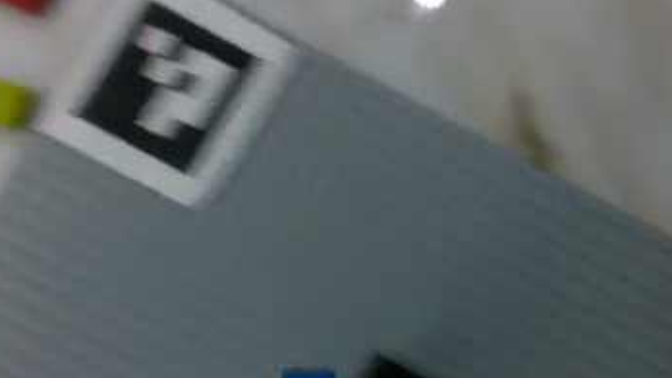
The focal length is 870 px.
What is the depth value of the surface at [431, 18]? 0.322 meters
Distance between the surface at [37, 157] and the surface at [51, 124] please 0.013 meters
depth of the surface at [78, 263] 0.305 meters
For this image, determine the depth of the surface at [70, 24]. 0.313 meters
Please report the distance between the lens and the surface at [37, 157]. 0.308 meters
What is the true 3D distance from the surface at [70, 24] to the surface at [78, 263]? 0.085 meters
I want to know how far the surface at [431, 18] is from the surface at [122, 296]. 0.150 meters
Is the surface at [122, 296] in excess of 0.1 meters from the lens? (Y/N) Y
